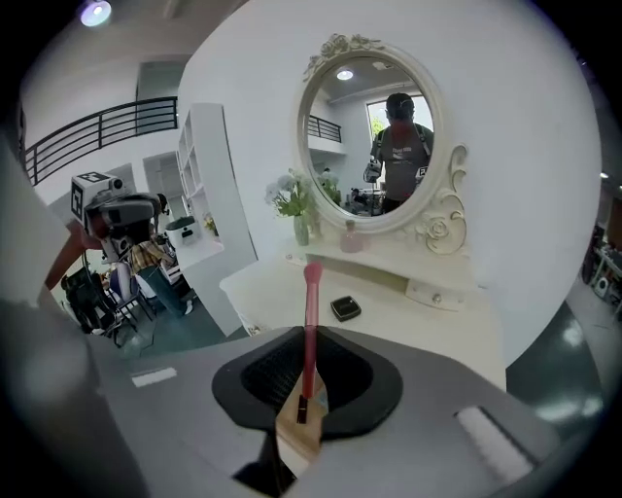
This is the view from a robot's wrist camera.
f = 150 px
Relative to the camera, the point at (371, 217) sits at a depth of nineteen inches.
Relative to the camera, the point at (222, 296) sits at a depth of forty-seven inches.
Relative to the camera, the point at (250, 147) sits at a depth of thirty inches.
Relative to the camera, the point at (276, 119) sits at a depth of twenty-two inches.
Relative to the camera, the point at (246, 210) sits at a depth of forty-four inches.
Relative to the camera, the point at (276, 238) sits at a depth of thirty-nine inches.
